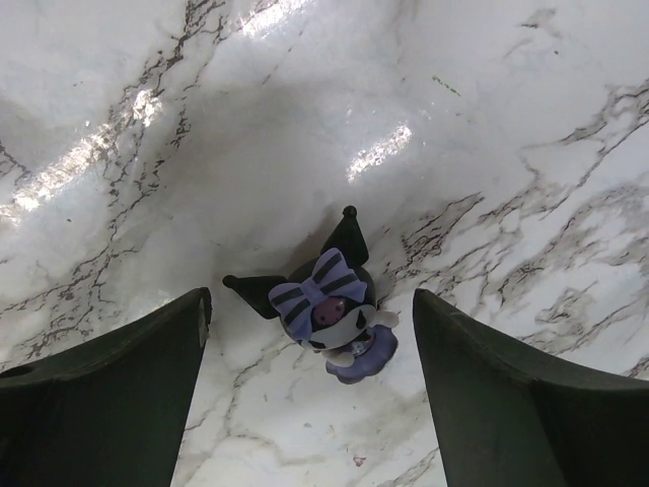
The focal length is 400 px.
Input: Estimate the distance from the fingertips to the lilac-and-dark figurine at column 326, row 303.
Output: 0.6 in.
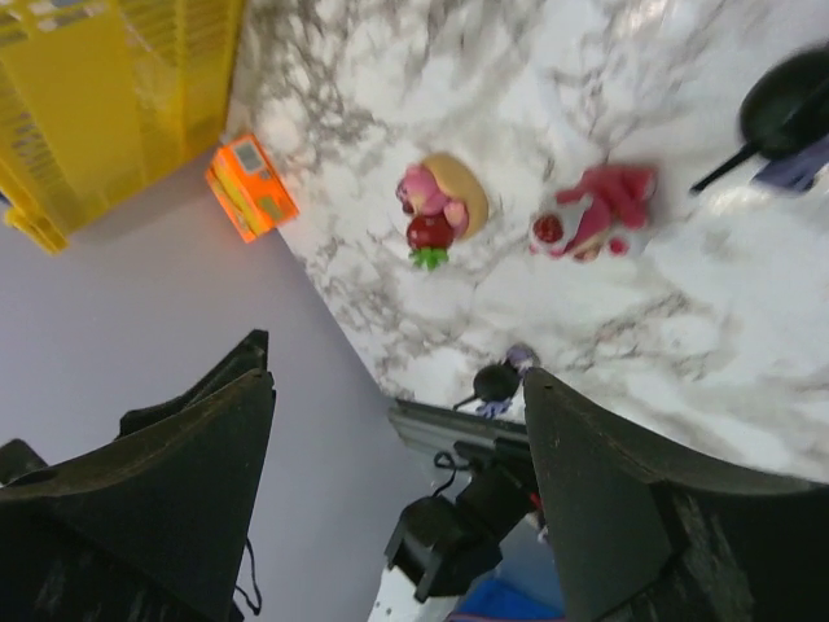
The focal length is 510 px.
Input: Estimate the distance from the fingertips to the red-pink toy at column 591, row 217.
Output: 5.0 in.
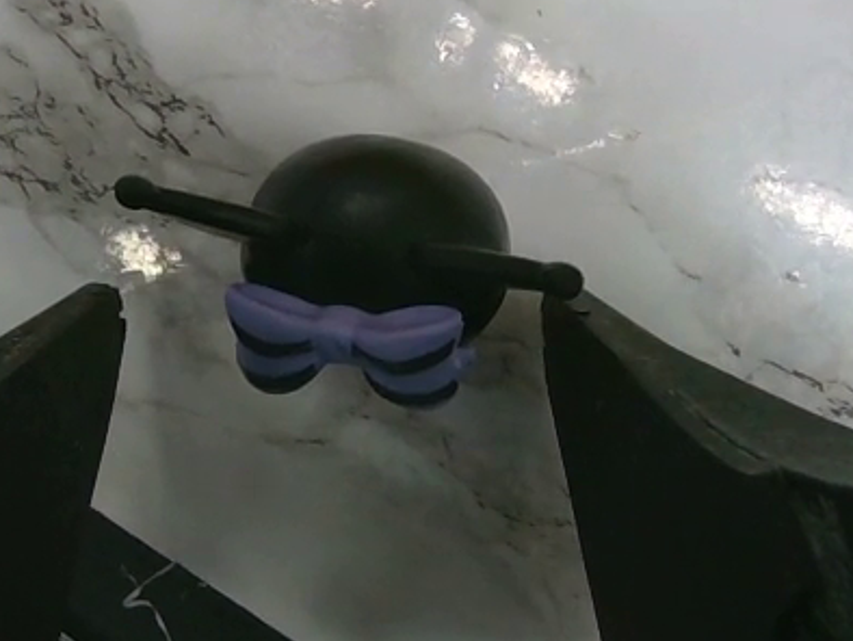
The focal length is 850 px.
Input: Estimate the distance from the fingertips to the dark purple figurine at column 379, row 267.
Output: 1.8 in.
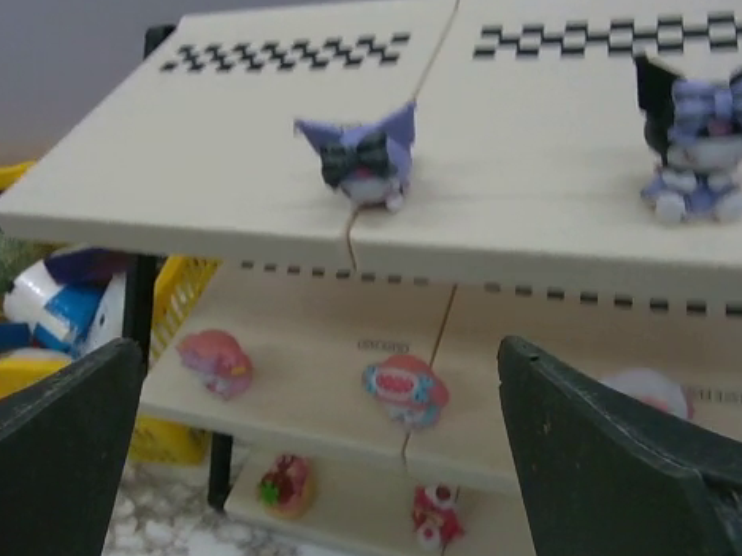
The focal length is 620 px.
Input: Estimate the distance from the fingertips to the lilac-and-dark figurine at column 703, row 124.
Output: 6.1 in.
